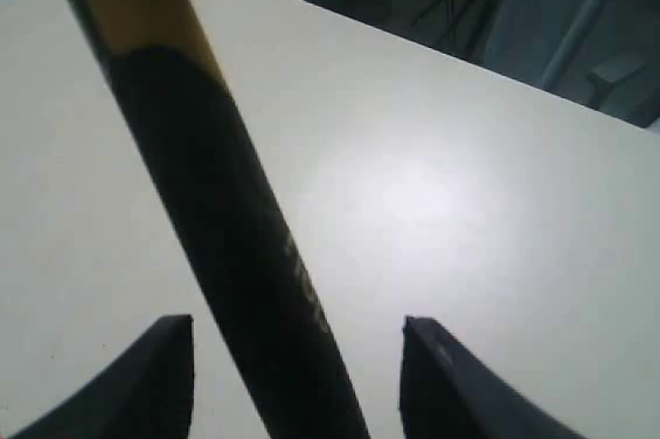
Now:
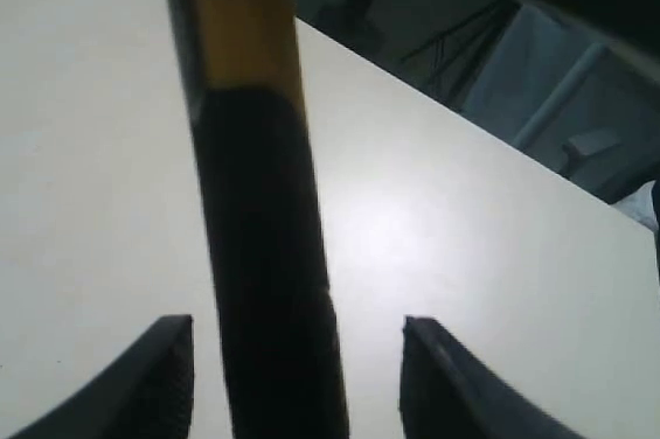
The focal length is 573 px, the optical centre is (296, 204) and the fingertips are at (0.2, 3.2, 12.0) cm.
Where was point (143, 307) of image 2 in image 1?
[170, 299]
